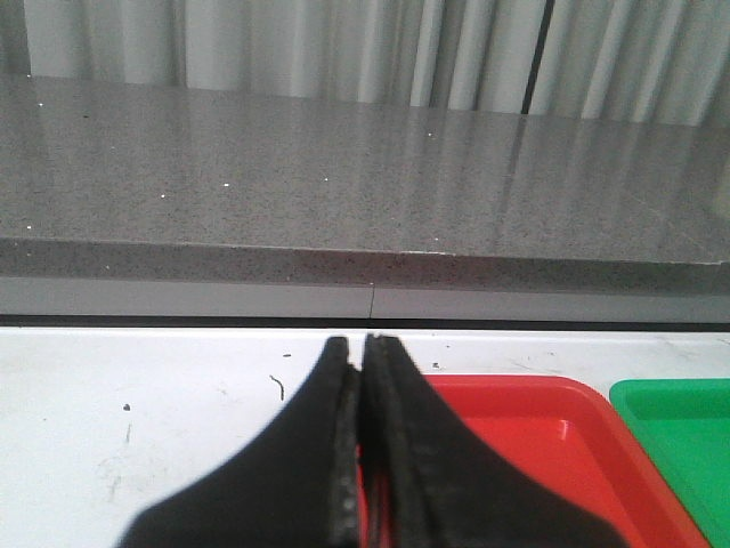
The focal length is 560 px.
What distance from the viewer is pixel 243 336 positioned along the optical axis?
0.567 metres

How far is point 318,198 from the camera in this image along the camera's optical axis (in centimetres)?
66.1

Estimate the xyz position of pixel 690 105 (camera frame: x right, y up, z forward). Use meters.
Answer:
(0.716, 0.315, 1.244)

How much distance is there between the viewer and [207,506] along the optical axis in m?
0.062

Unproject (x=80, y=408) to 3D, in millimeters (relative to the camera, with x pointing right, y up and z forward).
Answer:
(-233, -130, 461)

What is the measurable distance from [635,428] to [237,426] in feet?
1.062

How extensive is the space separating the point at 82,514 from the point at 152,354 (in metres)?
0.171

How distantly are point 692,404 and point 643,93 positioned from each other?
0.877 m

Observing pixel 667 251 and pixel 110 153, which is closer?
pixel 667 251

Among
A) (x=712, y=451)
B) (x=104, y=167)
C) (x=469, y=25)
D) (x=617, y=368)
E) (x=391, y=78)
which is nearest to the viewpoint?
(x=712, y=451)

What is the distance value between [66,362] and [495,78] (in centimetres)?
91.3

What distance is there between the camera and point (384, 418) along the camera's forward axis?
0.299 feet

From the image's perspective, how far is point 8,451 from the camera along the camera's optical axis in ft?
1.365

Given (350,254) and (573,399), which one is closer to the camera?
(573,399)

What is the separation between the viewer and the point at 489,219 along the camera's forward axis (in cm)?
65.2

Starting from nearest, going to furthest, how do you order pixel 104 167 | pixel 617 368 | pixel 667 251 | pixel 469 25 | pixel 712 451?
pixel 712 451
pixel 617 368
pixel 667 251
pixel 104 167
pixel 469 25

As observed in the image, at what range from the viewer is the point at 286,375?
1.709 feet

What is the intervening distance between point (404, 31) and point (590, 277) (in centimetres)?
67.4

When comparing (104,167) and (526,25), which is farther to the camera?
(526,25)

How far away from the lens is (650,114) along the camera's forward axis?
48.73 inches

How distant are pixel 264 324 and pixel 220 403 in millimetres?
121

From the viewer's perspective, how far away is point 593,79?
115.4cm

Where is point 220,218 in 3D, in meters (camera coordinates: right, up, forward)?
(-0.152, 0.031, 0.585)
